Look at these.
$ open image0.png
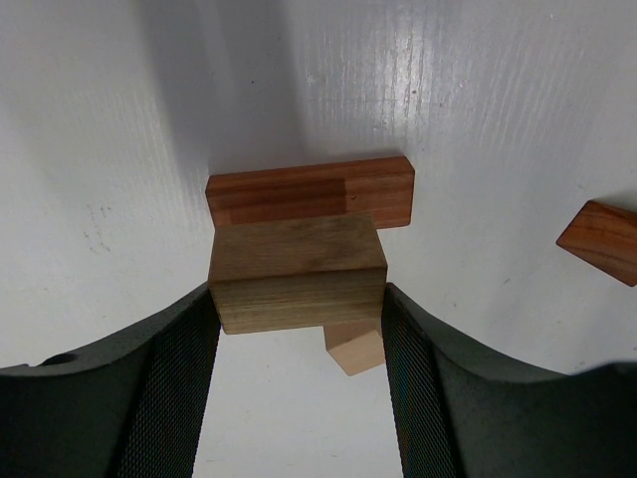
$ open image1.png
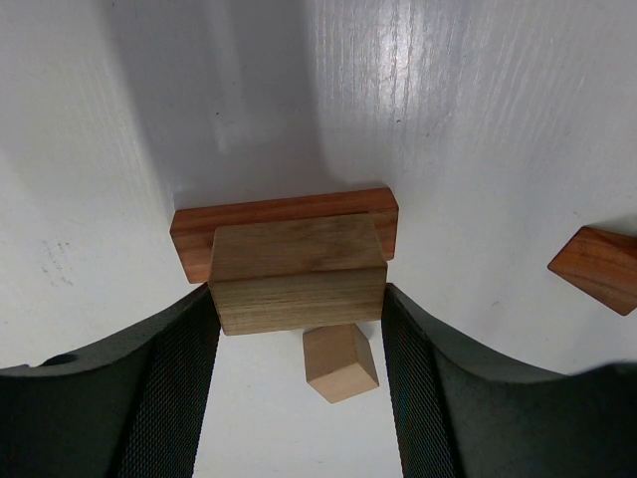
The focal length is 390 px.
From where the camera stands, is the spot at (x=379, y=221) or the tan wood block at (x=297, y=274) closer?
the tan wood block at (x=297, y=274)
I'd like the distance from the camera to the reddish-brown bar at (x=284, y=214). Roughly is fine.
approx. 15 centimetres
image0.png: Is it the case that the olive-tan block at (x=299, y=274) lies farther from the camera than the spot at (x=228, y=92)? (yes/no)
no
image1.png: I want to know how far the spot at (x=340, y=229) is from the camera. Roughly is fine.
approx. 14 centimetres
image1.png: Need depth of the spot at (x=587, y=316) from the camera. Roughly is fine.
approx. 24 centimetres
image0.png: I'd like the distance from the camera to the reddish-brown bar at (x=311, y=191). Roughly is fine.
approx. 17 centimetres
